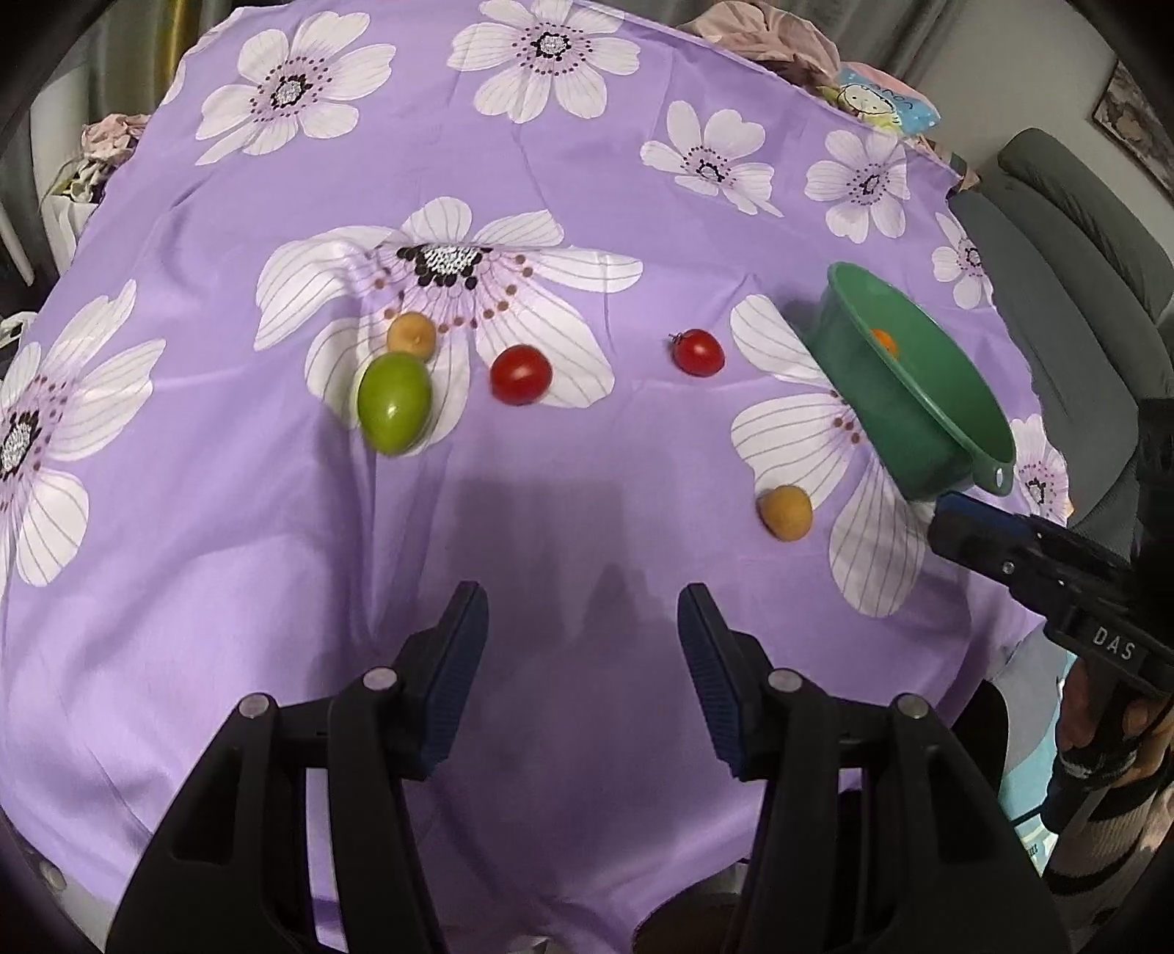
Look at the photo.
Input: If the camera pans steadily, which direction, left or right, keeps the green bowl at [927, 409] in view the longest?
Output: right
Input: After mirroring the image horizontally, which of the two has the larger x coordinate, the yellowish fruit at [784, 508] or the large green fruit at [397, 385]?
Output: the large green fruit
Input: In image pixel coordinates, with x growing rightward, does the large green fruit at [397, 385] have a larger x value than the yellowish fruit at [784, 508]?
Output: no
